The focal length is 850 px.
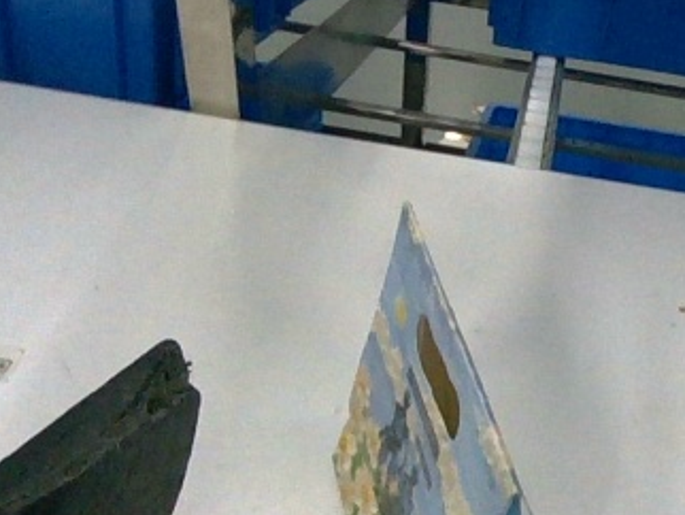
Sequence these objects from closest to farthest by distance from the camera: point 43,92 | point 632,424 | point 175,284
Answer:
point 632,424 < point 175,284 < point 43,92

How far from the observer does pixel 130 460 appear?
0.09 meters

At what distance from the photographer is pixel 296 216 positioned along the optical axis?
0.54 metres

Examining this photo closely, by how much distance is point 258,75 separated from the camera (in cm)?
63.8

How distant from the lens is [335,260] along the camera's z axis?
0.51 meters

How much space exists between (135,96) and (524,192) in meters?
0.34

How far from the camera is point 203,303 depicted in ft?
1.61

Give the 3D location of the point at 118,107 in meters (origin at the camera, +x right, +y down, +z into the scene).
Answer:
(-0.157, -0.107, 0.624)

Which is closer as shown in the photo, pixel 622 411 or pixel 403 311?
pixel 403 311

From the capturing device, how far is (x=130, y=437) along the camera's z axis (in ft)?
0.29

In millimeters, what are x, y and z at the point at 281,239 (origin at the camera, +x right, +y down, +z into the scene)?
(-35, -12, 527)

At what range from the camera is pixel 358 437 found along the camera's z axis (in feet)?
1.24

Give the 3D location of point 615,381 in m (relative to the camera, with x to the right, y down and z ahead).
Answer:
(0.143, 0.066, 0.440)

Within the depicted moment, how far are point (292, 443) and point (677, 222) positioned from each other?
0.28m

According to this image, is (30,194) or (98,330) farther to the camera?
(30,194)

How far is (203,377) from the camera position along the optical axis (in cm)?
45.2

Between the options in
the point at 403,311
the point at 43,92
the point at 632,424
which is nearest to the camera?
the point at 403,311

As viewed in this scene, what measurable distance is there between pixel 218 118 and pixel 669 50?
56.2 centimetres

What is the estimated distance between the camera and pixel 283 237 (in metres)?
0.53

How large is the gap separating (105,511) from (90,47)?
0.67 metres

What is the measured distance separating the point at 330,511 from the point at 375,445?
5.5 centimetres

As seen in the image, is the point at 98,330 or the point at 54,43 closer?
the point at 98,330

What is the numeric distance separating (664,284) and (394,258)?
0.24m
